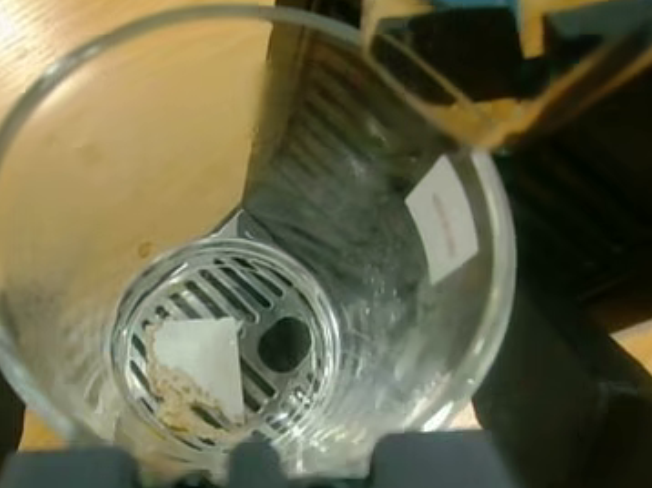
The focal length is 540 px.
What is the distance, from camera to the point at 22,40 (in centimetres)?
20.3

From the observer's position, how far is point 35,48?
20.4cm

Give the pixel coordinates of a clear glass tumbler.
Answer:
[239,224]

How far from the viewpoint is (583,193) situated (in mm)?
90

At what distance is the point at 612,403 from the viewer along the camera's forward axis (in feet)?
0.249

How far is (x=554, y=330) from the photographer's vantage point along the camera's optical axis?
0.287ft

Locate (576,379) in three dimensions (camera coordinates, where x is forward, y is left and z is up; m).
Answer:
(0.081, -0.035, -0.019)

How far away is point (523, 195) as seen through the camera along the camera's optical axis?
97 mm

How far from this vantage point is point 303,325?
0.151 m

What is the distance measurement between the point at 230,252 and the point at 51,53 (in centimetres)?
11.8

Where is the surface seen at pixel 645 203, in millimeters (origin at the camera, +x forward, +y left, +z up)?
(84, -44, 5)

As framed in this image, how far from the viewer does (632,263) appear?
91 mm
